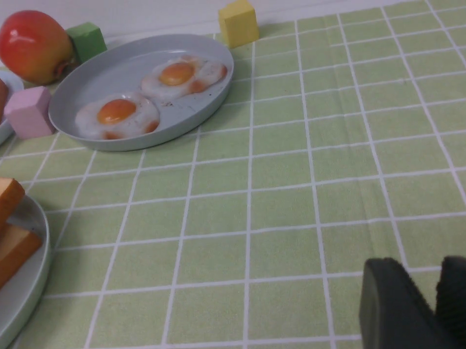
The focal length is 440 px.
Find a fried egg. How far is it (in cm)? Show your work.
Location: (119, 116)
Edge pixels: (75, 123), (157, 110)
Apparent size = √((157 − 75)² + (123 − 110)²) = 83 px
True size ≈ 8.0 cm
Distance from the camera = focal length × true size ÷ apparent size = 440 × 8.0 ÷ 83 = 42.4 cm
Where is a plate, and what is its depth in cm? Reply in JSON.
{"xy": [110, 74], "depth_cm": 49.7}
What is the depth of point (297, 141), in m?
0.366
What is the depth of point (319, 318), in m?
0.254
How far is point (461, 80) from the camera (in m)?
0.382
